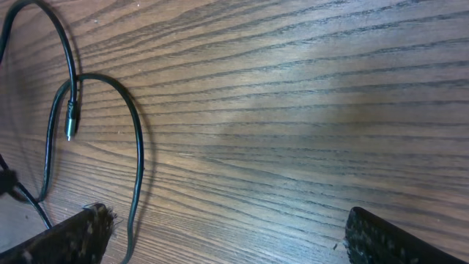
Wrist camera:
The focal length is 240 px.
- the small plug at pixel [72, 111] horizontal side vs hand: left
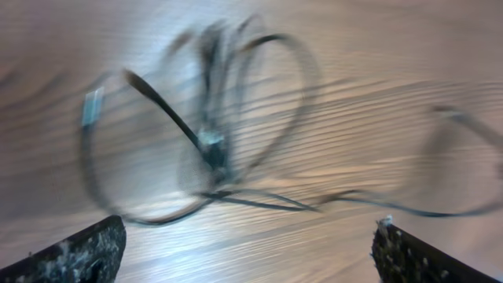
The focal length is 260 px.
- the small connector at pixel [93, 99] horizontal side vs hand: left
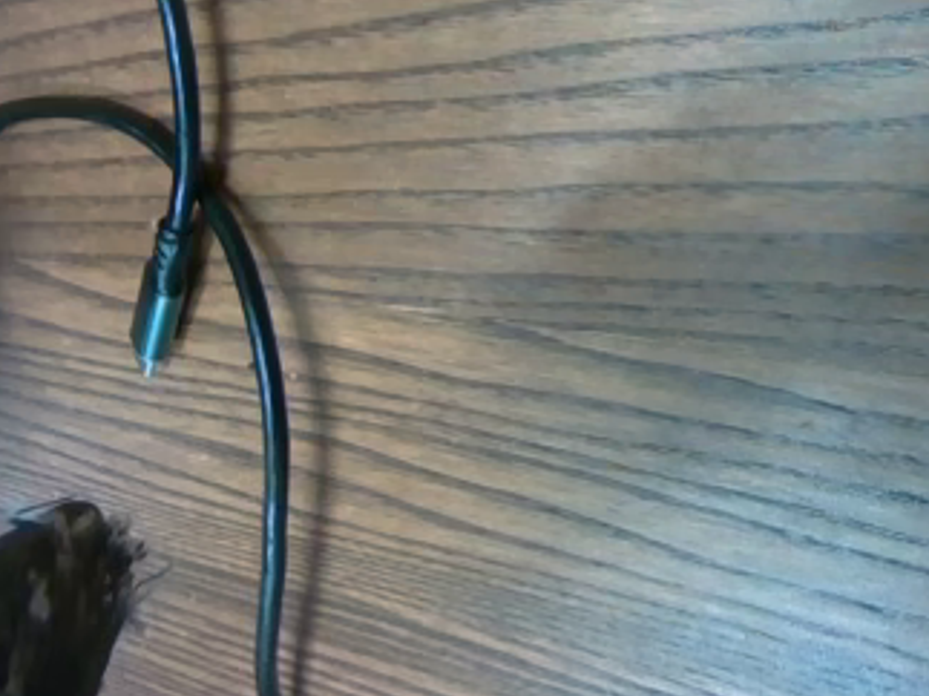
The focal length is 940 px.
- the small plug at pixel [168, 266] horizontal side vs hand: left
